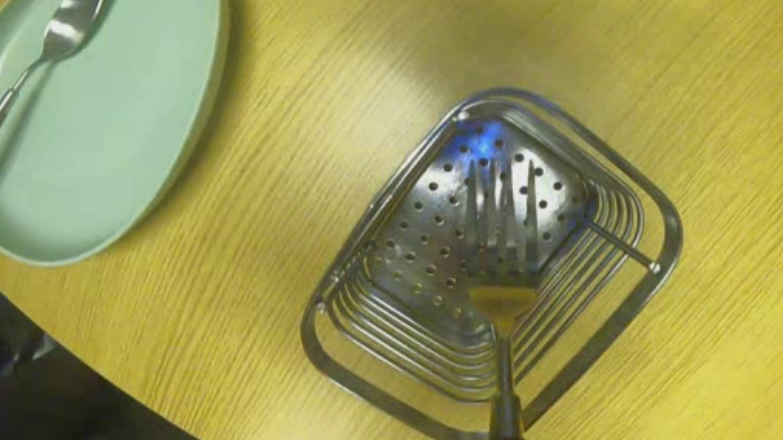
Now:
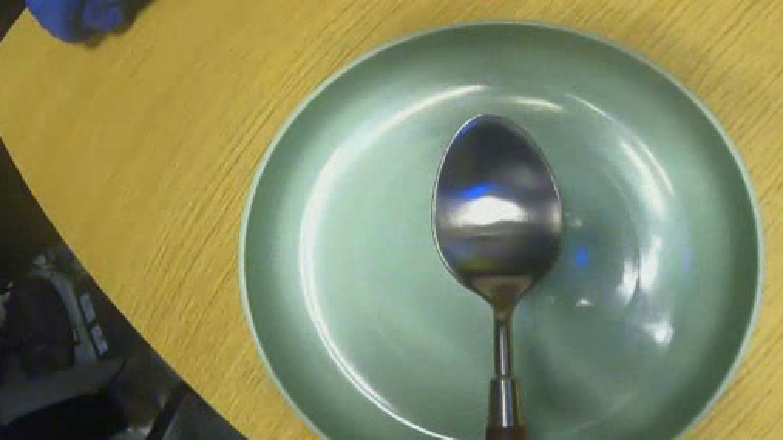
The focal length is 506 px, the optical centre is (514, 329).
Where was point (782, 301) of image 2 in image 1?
[293, 69]
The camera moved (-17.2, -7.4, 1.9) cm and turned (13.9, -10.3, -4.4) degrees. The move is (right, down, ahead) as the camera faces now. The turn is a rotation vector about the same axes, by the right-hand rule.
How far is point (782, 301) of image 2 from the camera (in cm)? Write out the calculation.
In image 1: (293, 69)
Lens distortion: too large to triangulate
Estimated depth ≈ 20.3 cm
